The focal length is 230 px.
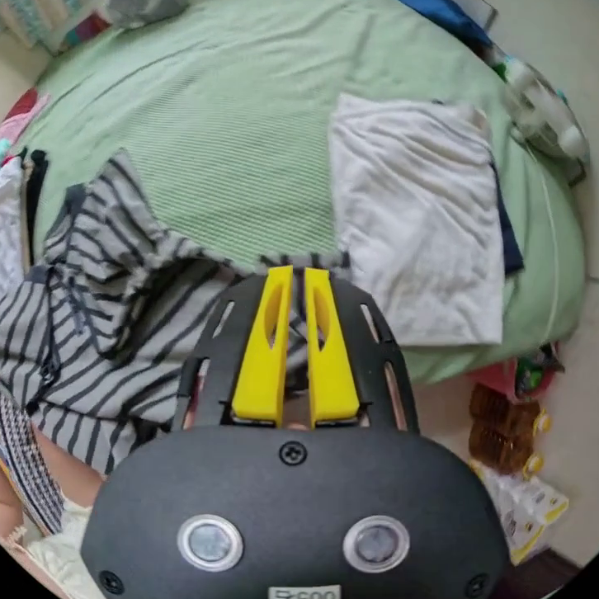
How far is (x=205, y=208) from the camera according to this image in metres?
0.26

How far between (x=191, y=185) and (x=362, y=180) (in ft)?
0.73

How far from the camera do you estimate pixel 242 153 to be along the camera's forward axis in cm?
26.5

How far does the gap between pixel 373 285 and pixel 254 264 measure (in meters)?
0.14

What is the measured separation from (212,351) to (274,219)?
0.713 ft

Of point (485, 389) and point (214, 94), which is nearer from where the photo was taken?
point (214, 94)

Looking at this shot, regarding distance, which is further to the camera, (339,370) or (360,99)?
(360,99)

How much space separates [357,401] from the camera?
65 mm

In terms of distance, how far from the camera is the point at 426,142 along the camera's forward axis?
0.725 feet

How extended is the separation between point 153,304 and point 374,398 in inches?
11.46

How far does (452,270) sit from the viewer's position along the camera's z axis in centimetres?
23.8

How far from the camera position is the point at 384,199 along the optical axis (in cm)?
23.8

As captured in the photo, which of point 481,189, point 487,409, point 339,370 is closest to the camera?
point 339,370

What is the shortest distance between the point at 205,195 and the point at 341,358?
279mm

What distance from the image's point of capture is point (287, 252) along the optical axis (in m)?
0.26

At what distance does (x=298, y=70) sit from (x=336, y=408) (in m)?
0.47

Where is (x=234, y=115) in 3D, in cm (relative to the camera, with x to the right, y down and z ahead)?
(-9.9, -27.2, 26.9)

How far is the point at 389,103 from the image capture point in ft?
0.76

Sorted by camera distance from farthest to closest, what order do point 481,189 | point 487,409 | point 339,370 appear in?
point 487,409 → point 481,189 → point 339,370

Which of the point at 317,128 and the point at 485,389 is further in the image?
the point at 485,389

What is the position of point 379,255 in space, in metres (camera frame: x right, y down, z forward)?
(0.089, -0.048, 0.241)

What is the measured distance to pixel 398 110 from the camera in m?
0.22

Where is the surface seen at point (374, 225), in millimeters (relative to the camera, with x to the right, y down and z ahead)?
(86, -82, 244)
